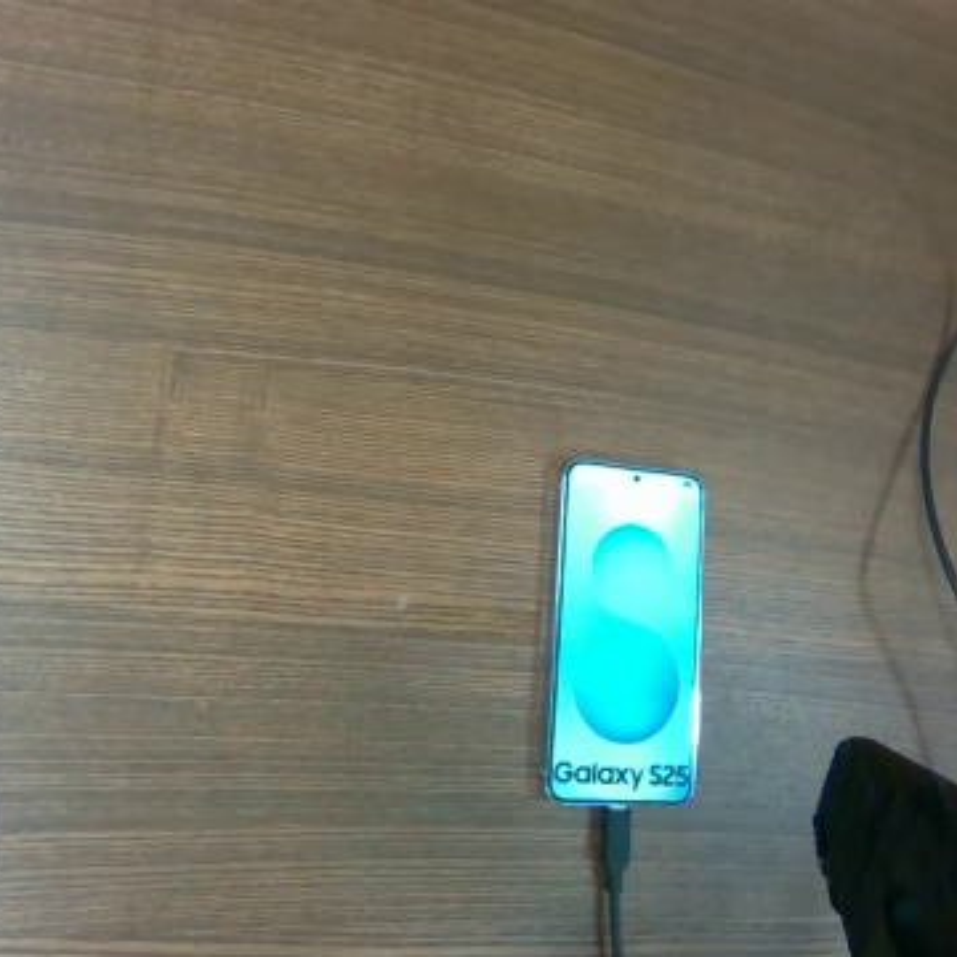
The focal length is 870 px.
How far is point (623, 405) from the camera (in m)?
0.399
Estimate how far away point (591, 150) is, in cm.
41.2
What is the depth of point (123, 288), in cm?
34.2
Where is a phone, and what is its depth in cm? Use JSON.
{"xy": [634, 509], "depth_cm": 38.4}
